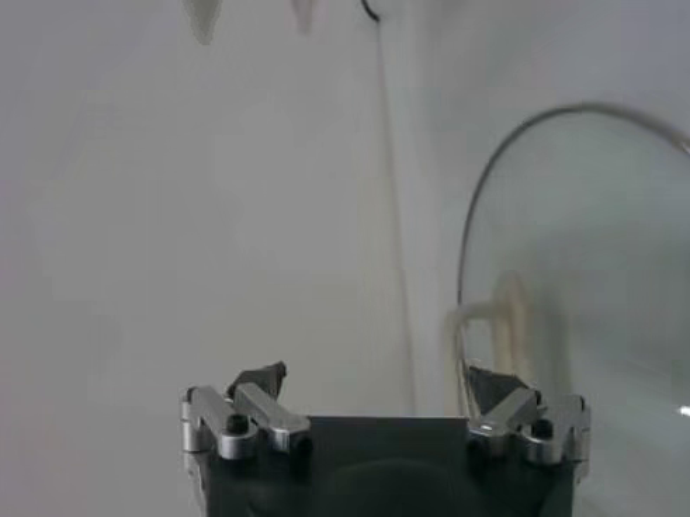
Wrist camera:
What's the straight distance from the spot at 55,54 over to the cover at 638,283 (cm)? Number only. Answer: 64.2
Which is the more faraway one, the cover at 638,283 or the spot at 571,367? Answer: spot at 571,367
How far back from the lens is the spot at 621,120 (cm)? Number only. Answer: 20.8
What's the depth of the spot at 295,309 in this frame (cm)? Number only. Answer: 58.4
